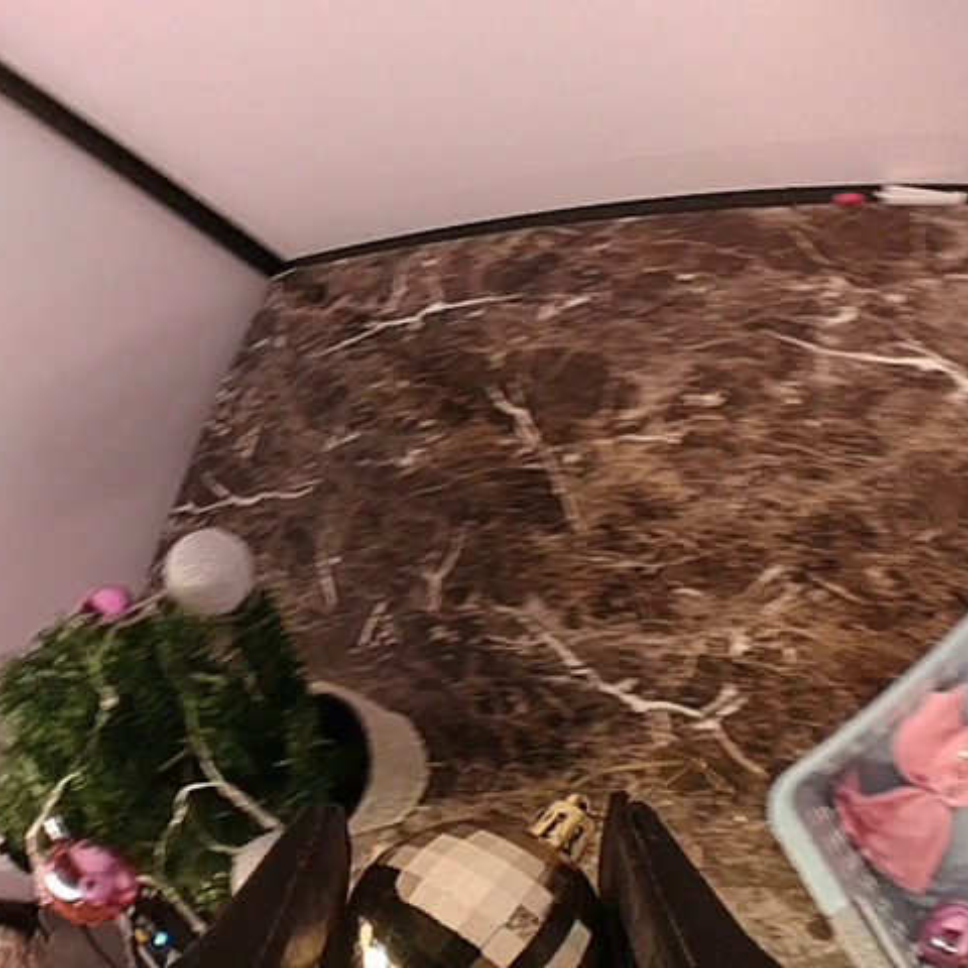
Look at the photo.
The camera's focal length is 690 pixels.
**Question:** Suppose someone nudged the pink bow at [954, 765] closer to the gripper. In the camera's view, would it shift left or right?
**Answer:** left

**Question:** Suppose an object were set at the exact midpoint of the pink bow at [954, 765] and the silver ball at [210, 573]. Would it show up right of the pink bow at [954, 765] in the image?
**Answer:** no

